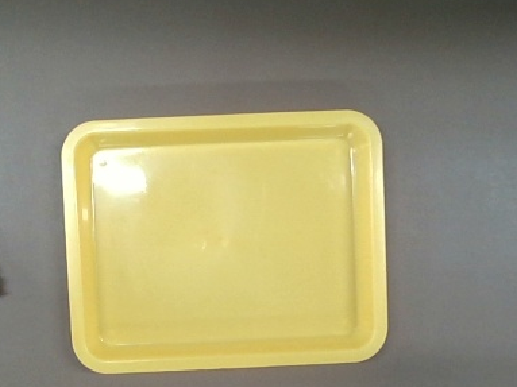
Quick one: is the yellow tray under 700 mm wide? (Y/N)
Y
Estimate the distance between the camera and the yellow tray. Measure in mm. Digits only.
575
